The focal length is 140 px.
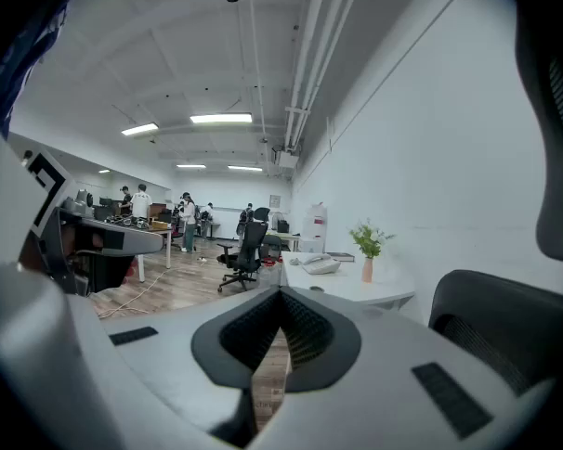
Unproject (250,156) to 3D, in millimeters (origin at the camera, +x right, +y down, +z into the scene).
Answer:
(-1163, -2564, 4828)

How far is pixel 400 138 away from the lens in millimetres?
597

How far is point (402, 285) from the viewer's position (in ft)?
1.91

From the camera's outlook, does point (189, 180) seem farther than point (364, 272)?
Yes

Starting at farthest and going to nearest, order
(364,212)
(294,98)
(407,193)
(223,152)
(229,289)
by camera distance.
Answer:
(223,152), (229,289), (294,98), (364,212), (407,193)

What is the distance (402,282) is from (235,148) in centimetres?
523.7

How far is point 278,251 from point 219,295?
130.3cm

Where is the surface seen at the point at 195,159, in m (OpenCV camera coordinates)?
(-3.413, -2.593, 4.709)

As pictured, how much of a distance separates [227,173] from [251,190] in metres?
1.26

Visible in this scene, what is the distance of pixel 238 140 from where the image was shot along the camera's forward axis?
12.526ft

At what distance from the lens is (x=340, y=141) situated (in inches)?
57.56

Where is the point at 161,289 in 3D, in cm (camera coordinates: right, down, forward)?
(-168.3, 92.1, 152.1)

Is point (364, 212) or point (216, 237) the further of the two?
point (216, 237)

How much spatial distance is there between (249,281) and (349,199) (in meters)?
1.95

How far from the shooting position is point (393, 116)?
2.006ft

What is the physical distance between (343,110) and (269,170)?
4086mm

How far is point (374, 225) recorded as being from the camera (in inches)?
34.79

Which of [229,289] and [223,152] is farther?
[223,152]

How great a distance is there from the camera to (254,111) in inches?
106.03

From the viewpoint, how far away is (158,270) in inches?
78.78

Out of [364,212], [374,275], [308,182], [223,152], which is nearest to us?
[374,275]

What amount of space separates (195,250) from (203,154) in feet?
12.08

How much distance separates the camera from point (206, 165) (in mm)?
4997
